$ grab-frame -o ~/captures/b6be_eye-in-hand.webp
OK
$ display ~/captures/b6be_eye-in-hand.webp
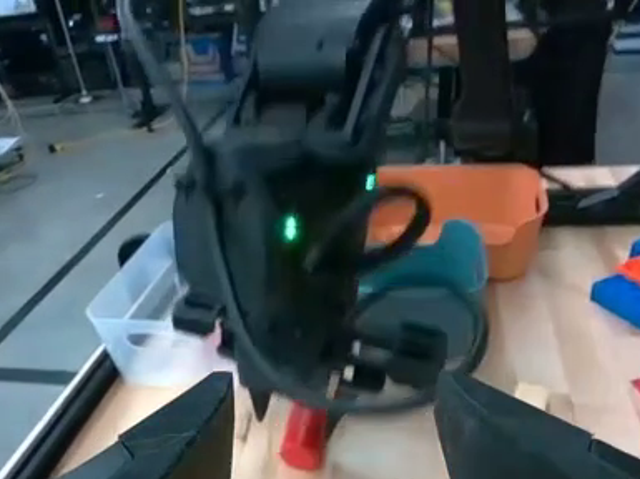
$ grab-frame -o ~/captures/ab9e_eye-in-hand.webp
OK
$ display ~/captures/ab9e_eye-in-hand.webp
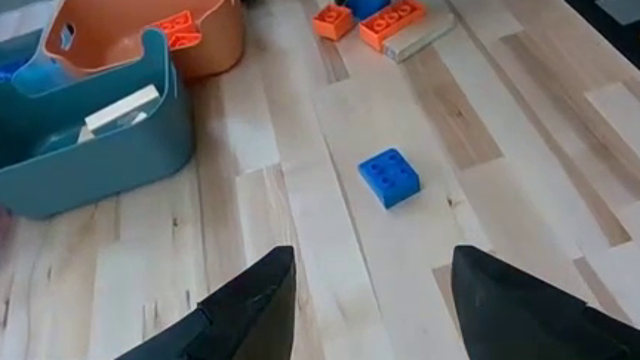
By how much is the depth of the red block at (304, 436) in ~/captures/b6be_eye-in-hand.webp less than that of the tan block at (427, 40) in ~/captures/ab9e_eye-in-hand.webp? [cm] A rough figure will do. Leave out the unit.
9

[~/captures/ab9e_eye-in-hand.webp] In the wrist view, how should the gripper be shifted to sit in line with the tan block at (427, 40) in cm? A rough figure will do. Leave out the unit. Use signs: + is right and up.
9, 3

